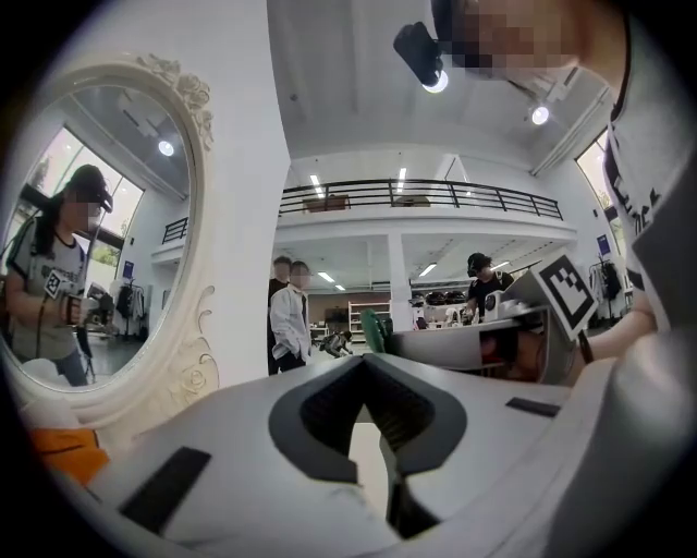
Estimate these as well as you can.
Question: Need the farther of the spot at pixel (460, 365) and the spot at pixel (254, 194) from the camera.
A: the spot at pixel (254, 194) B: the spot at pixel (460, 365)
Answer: A: the spot at pixel (254, 194)

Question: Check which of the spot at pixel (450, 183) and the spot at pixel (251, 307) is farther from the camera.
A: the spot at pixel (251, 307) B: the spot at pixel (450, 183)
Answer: B: the spot at pixel (450, 183)

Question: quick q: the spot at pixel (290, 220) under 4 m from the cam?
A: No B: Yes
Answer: B: Yes

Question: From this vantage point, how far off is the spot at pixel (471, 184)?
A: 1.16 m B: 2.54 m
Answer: B: 2.54 m

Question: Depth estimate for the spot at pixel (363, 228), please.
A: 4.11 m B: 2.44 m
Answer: B: 2.44 m

